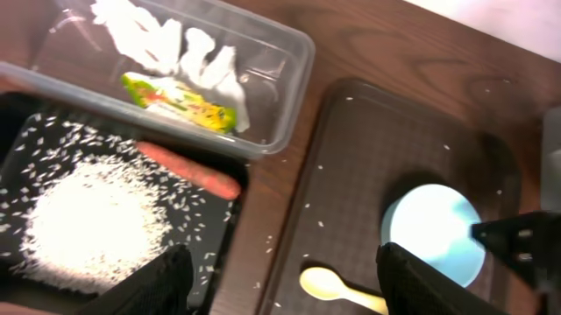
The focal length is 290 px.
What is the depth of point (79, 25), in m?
0.349
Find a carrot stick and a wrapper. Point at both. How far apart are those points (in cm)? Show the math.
Carrot stick: pixel (189, 171), depth: about 31.6 cm
Wrapper: pixel (180, 99), depth: about 29.6 cm
Difference in the image plane: about 7.6 cm
Depth difference = 31.6 - 29.6 = 2.0 cm
Distance = sqrt(difference in the image plane^2 + depth difference^2) = sqrt(7.6^2 + 2.0^2) = 7.9 cm
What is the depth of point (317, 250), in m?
0.343
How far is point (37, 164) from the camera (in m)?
0.309
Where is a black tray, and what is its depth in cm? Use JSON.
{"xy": [29, 124], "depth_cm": 31.5}
